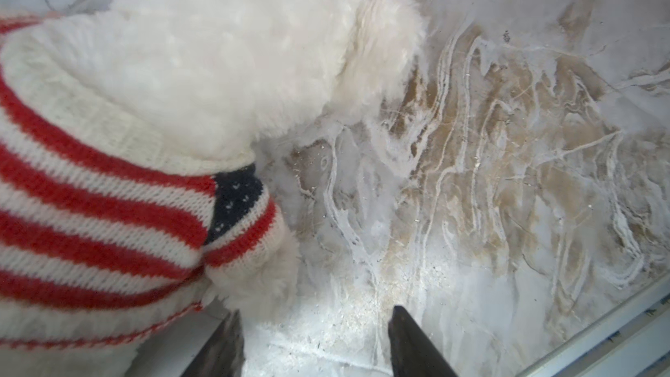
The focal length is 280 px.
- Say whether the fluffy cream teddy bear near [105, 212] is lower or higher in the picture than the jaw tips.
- In the picture, the fluffy cream teddy bear near [105, 212] appears higher than the jaw tips.
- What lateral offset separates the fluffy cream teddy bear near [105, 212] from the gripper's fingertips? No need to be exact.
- The left/right displacement of the fluffy cream teddy bear near [105, 212] relative to the tool tip is 71 millimetres to the left.
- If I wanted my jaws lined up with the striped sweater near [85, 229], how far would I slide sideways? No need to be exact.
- The TCP must translate sideways to align with the striped sweater near [85, 229], by 76 millimetres to the left.
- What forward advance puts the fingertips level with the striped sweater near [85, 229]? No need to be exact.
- Depth-wise, along the approach, the striped sweater near [85, 229] lies in front of the fingers by 14 millimetres.
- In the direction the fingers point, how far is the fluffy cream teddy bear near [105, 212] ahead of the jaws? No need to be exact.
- The along-axis distance from the fingertips to the fluffy cream teddy bear near [105, 212] works out to 18 millimetres.
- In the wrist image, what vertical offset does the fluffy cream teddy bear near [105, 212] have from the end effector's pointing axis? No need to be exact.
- Looking through the wrist camera, the vertical separation between the gripper's forward line and the fluffy cream teddy bear near [105, 212] is 33 millimetres up.
